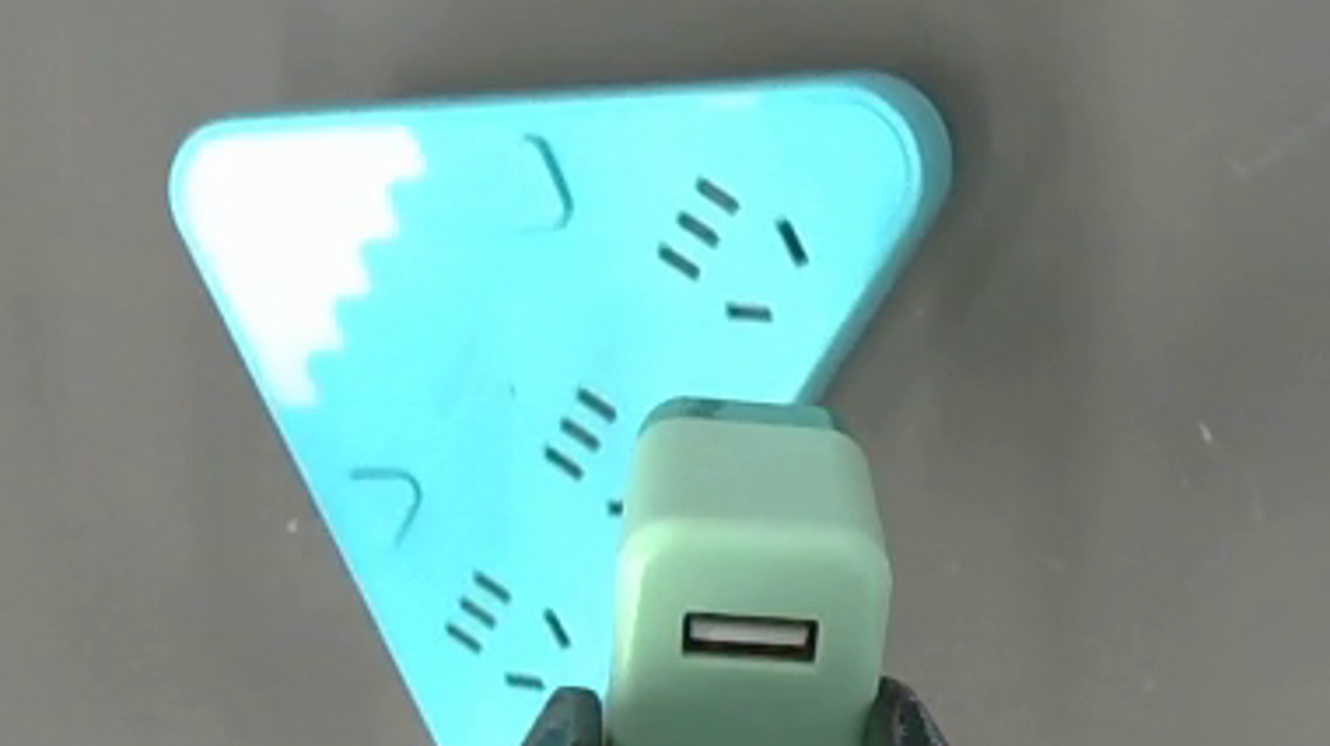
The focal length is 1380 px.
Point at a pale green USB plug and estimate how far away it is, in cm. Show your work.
Position in the image: (754, 695)
Edges: (618, 637), (880, 659)
Apparent span = √((880 − 618)² + (659 − 637)²) = 263 px
Physical span ≈ 2.5 cm
Depth = focal length × physical span / apparent span = 1380 × 2.5 / 263 = 13.1 cm
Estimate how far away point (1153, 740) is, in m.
0.246
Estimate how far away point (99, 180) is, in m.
0.316
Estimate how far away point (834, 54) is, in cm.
24.4
